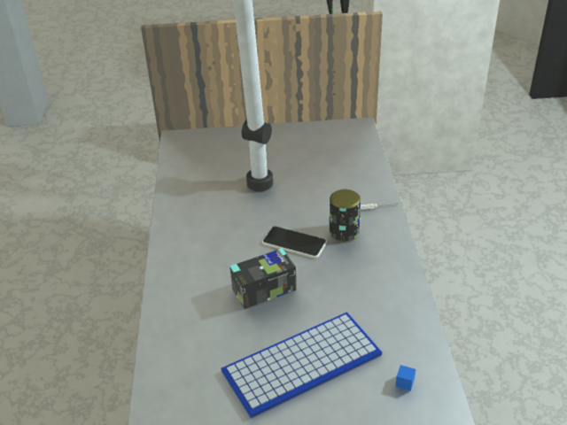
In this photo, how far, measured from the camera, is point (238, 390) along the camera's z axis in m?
1.387

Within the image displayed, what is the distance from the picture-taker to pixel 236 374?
1.412 meters

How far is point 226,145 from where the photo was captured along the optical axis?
6.874 ft

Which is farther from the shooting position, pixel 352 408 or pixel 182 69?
pixel 182 69

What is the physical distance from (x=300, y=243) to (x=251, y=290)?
0.755 feet

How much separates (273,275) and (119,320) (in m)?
1.083

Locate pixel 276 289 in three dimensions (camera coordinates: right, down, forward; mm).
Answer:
(-15, 170, 1585)

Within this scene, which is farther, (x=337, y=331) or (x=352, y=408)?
(x=337, y=331)

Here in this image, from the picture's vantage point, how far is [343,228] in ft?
5.622

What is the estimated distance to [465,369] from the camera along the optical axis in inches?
88.60

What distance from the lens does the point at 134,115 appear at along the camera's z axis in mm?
3544

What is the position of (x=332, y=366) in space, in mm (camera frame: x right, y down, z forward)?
(98, 305, 1422)

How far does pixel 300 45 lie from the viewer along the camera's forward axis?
6.664 ft

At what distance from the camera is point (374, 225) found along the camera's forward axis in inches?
70.41

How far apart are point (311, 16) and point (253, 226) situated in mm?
630

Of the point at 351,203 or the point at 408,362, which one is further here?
the point at 351,203

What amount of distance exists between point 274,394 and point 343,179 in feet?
2.441
